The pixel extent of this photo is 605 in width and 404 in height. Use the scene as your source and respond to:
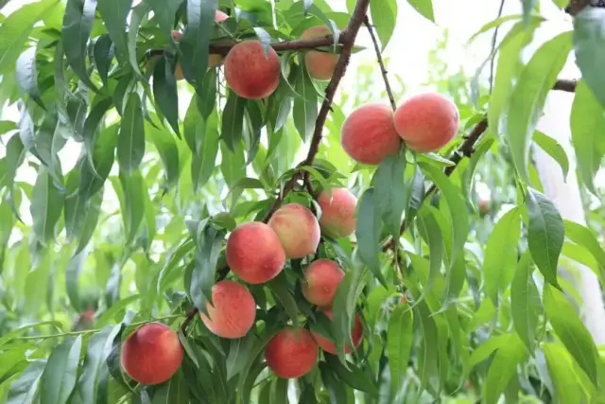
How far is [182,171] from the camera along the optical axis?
2.51ft

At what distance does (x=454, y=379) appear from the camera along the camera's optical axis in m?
0.84

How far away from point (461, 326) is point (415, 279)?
0.57 feet

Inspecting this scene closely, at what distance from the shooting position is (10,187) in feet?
1.76

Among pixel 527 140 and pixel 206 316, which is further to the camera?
pixel 206 316

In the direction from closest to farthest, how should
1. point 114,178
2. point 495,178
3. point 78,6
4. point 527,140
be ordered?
point 527,140
point 78,6
point 114,178
point 495,178

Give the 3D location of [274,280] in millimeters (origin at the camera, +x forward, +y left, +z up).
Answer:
(566, 26, -72)

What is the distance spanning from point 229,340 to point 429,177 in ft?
0.77

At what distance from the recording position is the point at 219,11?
584 mm

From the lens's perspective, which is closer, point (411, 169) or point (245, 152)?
point (411, 169)

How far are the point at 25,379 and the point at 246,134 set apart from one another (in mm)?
306

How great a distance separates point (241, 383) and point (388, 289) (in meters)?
0.16

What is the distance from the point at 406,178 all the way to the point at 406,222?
0.23 feet

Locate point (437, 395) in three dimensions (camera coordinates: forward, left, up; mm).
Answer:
(576, -126, -181)

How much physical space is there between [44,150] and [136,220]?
140mm

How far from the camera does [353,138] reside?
1.66 feet

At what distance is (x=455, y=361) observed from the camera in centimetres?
66

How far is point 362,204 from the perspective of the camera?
47cm

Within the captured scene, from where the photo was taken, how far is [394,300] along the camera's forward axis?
85 cm

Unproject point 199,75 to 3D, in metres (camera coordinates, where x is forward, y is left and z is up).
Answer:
(0.43, 0.07, 0.09)

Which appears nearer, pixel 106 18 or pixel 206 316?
pixel 106 18

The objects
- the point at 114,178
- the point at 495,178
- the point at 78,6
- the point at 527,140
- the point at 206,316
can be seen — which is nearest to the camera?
the point at 527,140

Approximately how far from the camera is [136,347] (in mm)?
532
